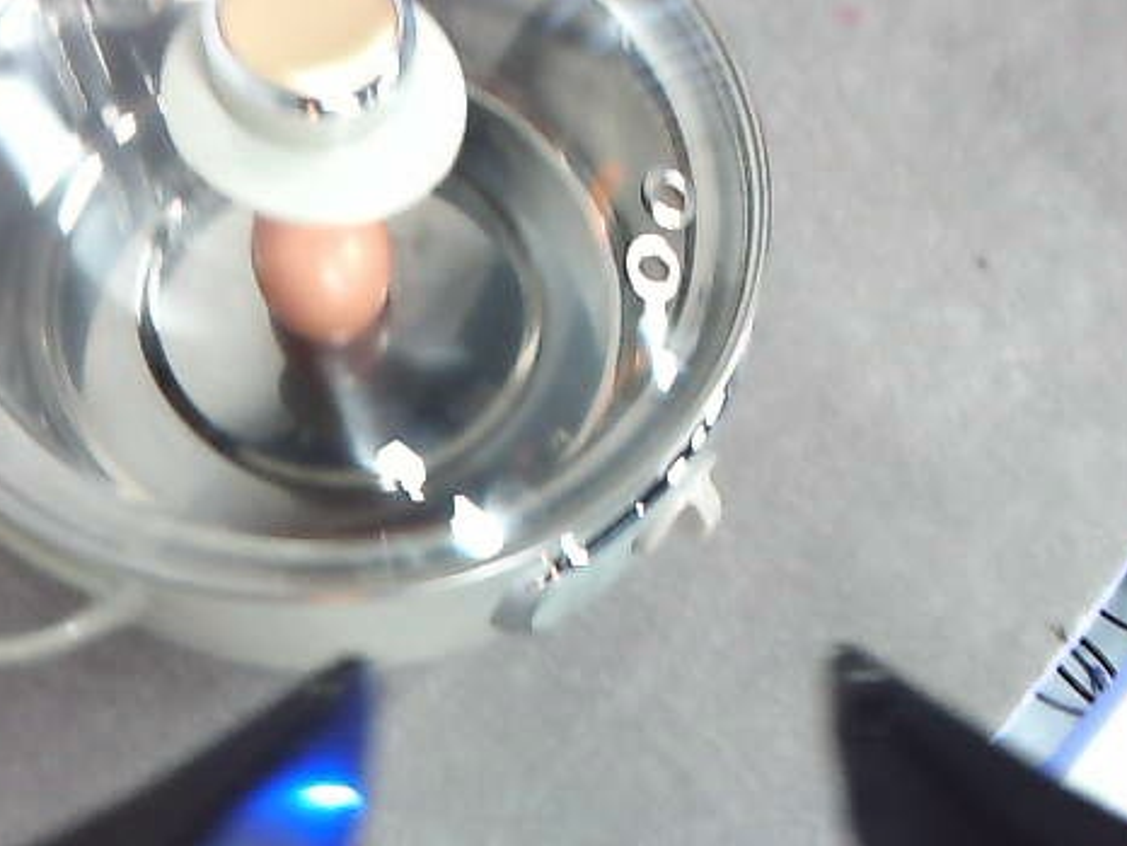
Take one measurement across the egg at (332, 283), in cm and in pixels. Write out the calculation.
True span ≈ 4.2 cm
Endpoints: (256, 279), (389, 287)
Span in pixels = √((389 - 256)² + (287 - 279)²) = 133 px
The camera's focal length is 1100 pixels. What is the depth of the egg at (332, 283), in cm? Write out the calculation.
Depth = focal length × true span / span in pixels = 1100 × 4.2 / 133 = 34.7 cm
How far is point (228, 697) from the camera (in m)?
0.381
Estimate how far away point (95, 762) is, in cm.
36.8
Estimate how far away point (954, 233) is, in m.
0.482
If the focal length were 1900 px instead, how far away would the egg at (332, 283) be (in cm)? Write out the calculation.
Depth = focal length × true span / span in pixels = 1900 × 4.2 / 133 = 60.0 cm
